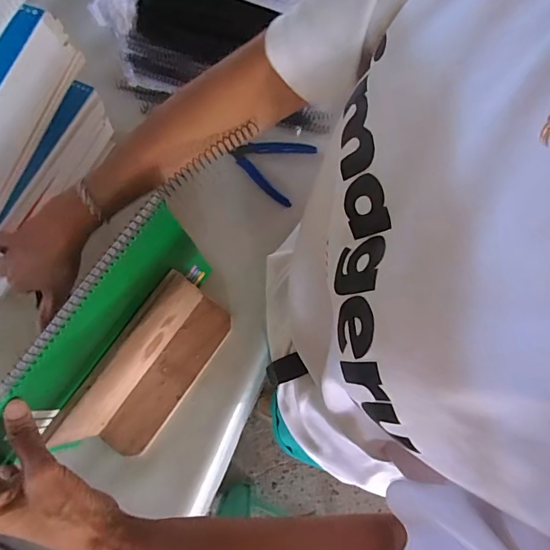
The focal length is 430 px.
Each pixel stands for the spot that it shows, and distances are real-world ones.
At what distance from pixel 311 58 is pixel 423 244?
0.540 feet

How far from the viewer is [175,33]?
0.609 m

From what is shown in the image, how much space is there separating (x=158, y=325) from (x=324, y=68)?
11.59 inches

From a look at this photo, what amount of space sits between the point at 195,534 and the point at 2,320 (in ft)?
1.176

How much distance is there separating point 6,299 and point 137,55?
372 mm

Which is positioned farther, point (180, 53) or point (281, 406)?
point (180, 53)

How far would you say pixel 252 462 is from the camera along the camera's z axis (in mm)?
1204

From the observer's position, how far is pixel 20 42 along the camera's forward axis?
0.376 m

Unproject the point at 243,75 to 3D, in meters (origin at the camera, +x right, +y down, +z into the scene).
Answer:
(-0.024, -0.155, 0.337)

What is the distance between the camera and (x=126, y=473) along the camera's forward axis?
1.548 ft

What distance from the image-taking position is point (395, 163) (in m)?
0.250

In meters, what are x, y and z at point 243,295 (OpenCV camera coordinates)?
(-0.039, 0.025, 0.525)

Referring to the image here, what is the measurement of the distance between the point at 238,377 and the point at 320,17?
0.370m

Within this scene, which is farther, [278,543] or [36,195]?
[36,195]

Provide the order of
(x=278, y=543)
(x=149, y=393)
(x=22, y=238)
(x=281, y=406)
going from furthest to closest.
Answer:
1. (x=149, y=393)
2. (x=281, y=406)
3. (x=22, y=238)
4. (x=278, y=543)

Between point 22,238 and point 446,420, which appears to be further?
point 22,238

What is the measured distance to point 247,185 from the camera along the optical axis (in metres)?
0.557

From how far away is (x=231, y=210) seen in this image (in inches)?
21.54

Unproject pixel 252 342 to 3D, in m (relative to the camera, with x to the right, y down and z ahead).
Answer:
(-0.027, 0.081, 0.517)

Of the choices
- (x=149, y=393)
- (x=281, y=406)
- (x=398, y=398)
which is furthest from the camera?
(x=149, y=393)

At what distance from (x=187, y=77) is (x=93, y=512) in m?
0.524

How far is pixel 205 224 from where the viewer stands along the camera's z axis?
0.535 m

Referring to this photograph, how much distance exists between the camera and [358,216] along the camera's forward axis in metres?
0.281
